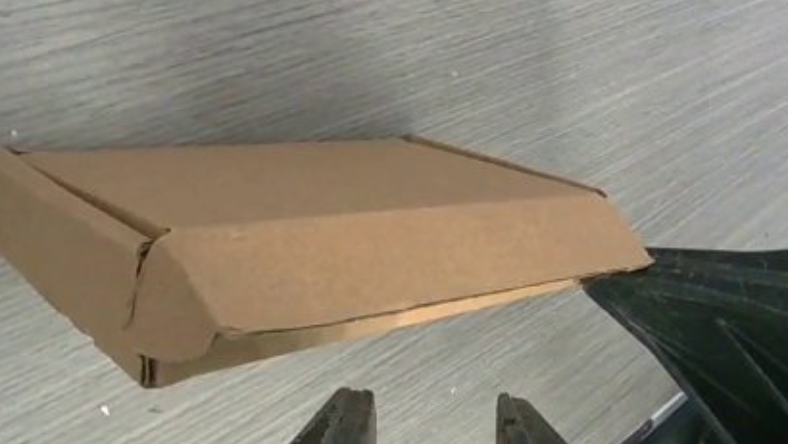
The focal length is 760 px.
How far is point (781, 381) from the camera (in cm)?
19.7
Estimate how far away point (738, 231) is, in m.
0.475
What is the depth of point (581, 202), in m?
0.198
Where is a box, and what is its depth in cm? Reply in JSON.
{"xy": [202, 260], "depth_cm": 12.4}
